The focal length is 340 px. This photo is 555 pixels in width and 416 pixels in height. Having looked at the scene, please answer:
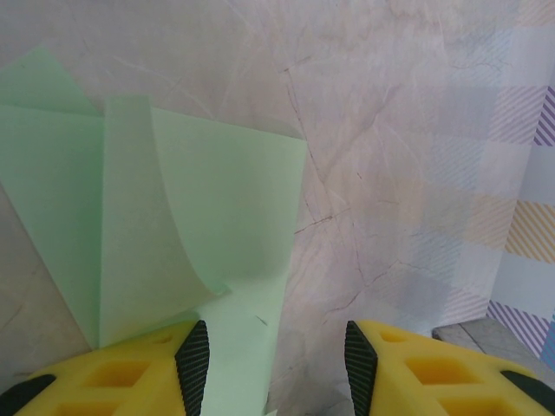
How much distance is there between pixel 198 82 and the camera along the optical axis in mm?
78

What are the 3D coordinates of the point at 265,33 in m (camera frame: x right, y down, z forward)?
(-0.002, -0.046, 0.088)

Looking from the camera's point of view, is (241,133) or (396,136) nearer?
(241,133)

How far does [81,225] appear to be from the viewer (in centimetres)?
6.7

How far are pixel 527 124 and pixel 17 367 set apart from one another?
0.509m

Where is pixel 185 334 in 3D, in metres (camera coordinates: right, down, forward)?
(-0.020, 0.029, 0.079)

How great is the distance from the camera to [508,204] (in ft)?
1.430

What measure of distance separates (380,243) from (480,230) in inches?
9.36

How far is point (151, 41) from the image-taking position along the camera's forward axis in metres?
0.068

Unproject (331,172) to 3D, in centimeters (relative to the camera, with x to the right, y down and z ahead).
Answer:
(2.2, -1.3, 12.5)

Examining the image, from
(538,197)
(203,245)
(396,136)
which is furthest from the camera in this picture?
(538,197)

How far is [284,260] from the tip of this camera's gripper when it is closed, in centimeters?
3.0

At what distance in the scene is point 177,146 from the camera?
0.078 metres

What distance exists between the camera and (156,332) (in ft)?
0.266

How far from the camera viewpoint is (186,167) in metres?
0.081

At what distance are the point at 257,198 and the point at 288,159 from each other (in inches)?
0.66

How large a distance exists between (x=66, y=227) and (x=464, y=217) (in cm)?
29.6

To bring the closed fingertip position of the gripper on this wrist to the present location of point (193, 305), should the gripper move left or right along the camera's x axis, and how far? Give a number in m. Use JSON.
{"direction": "left", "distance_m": 0.022}

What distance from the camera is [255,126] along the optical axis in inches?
3.68

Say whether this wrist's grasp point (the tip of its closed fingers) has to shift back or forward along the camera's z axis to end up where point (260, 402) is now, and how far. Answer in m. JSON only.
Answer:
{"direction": "forward", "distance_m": 0.034}

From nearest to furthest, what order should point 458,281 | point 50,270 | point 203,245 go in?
point 50,270 → point 203,245 → point 458,281

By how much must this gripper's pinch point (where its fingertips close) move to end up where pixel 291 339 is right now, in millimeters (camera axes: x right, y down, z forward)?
(7, 15, 39)

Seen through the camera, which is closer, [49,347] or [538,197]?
[49,347]

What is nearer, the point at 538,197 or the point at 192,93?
the point at 192,93

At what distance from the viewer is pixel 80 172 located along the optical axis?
0.064 m

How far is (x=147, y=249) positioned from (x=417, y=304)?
0.726ft

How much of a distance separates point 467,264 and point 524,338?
33.0 centimetres
